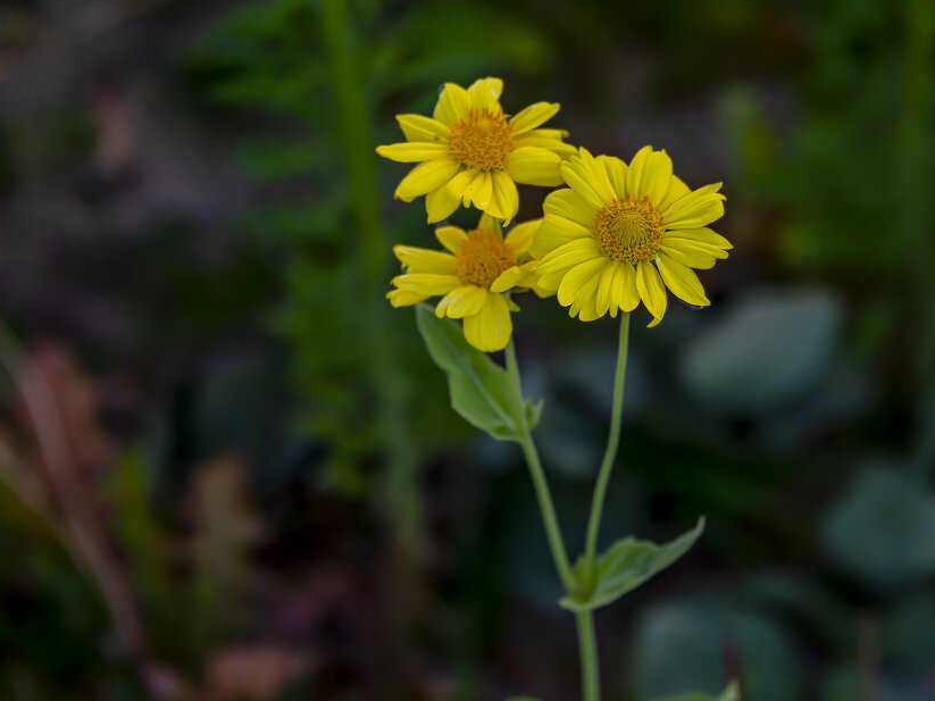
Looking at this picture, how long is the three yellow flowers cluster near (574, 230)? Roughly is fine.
3 in
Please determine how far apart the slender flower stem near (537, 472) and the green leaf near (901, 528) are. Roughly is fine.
12 in
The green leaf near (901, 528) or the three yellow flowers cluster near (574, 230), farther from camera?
the green leaf
